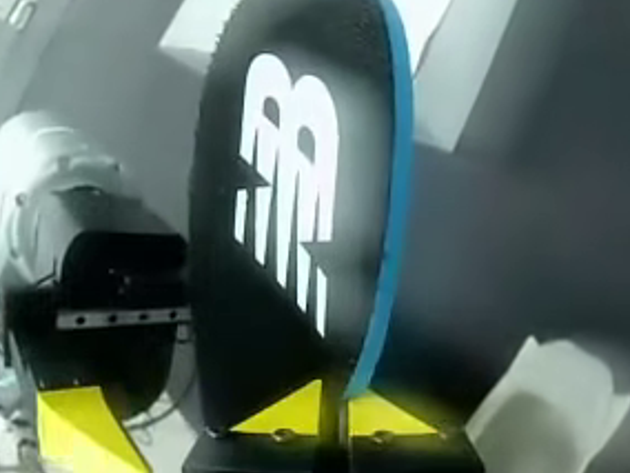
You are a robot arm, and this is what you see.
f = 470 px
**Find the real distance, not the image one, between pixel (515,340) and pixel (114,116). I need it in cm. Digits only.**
76.2

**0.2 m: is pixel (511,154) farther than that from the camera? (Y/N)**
Y.

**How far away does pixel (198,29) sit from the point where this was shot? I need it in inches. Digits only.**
19.1

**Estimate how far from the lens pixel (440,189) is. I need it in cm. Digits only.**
38.2

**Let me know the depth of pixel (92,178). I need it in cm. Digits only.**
26.0

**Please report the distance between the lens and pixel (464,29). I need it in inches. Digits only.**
12.8

